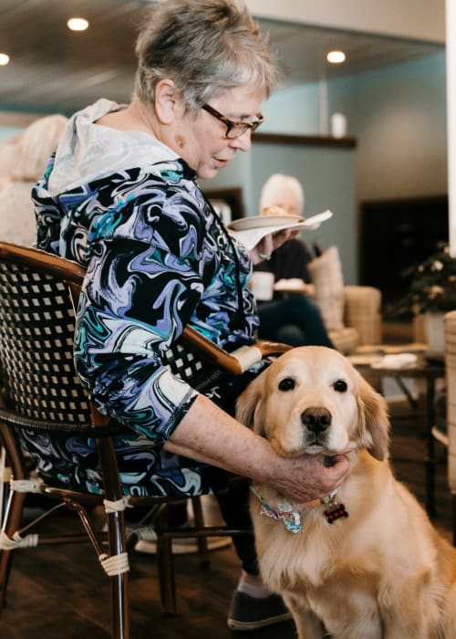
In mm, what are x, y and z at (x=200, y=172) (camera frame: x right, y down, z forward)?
(-53, -280, 1485)

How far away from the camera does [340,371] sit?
1.37 meters

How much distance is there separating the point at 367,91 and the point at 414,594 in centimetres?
940

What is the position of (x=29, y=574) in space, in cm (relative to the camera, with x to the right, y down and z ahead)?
(-61, 79, 242)

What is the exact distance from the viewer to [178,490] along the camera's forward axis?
1.48 metres

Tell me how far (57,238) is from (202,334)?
33 centimetres

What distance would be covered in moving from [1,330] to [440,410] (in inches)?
85.9

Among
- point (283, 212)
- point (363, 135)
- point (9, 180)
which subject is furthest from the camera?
point (363, 135)

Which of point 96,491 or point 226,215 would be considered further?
point 226,215

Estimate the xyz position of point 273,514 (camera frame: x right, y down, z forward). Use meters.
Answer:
(0.08, 0.35, 1.41)

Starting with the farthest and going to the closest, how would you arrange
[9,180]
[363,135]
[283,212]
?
[363,135], [9,180], [283,212]

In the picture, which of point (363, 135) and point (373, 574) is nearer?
point (373, 574)

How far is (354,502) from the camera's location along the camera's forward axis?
1412 millimetres

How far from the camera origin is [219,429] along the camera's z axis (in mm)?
1235

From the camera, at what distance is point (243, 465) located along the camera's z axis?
1.26 metres

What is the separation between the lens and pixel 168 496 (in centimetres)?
149

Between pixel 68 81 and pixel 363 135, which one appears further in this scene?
pixel 363 135

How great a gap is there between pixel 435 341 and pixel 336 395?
87.2 inches

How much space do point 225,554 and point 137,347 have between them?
1545 mm

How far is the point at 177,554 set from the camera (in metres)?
2.57

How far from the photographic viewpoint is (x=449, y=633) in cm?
145

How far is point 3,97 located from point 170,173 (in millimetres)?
8506

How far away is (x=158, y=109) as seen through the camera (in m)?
1.41
